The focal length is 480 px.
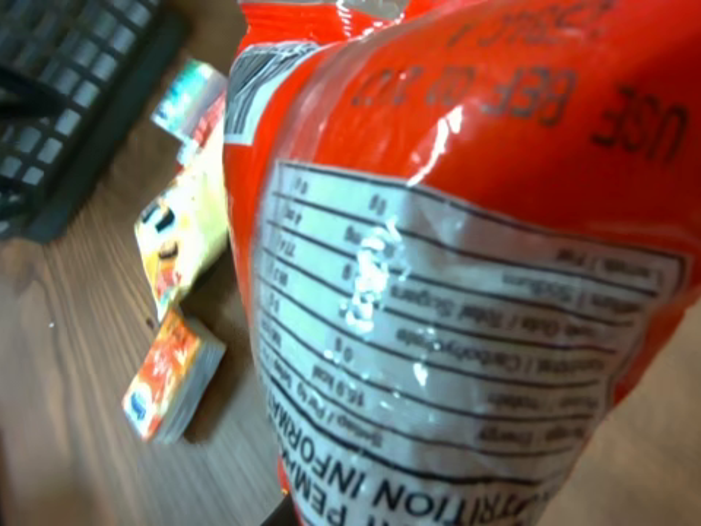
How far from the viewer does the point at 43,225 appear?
55.6 cm

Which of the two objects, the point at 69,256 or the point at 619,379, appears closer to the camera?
the point at 619,379

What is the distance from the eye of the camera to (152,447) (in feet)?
1.122

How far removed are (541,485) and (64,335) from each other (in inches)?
20.00

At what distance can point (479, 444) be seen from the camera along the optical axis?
0.059 m

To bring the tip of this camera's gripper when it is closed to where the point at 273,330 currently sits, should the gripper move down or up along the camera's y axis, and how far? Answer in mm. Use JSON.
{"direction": "up", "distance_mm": 24}

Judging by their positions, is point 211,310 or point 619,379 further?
point 211,310

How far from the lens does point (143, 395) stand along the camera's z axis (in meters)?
0.321

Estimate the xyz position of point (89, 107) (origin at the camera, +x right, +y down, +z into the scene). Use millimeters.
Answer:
(-283, -170, 539)

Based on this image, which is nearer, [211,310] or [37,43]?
[211,310]

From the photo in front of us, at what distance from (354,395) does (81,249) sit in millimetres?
540

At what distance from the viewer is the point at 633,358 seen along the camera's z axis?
0.064 meters

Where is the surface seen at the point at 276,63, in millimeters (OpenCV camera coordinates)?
(-14, -37, 90)

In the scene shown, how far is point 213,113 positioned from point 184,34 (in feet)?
0.659

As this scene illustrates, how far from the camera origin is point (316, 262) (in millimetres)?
66

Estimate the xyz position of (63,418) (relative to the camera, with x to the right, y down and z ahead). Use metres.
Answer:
(-0.243, 0.132, 0.422)

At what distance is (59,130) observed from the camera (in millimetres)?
527

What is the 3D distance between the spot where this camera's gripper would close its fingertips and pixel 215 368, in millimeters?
251

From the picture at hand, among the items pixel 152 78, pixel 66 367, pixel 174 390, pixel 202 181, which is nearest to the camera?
pixel 174 390

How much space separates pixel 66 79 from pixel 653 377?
0.583 meters

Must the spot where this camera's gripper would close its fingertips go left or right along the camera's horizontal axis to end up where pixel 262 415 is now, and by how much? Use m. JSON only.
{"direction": "left", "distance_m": 0.061}

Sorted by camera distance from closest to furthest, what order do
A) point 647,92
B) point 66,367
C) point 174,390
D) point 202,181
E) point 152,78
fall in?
point 647,92, point 174,390, point 202,181, point 66,367, point 152,78

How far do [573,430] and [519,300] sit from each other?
23 mm

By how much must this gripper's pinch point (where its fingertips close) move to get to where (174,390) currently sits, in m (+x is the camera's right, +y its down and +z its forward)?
(-0.118, 0.046, 0.213)

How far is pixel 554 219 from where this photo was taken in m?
0.053

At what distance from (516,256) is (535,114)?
1.6 cm

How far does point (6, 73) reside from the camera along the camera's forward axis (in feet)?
0.816
